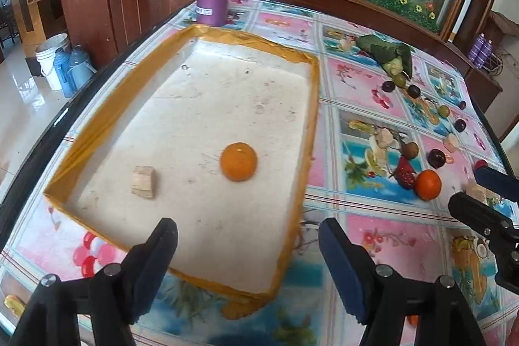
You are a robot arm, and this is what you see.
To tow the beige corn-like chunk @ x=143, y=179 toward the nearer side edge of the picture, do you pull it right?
no
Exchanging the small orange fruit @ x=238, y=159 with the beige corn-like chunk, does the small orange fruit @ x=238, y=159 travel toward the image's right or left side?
left
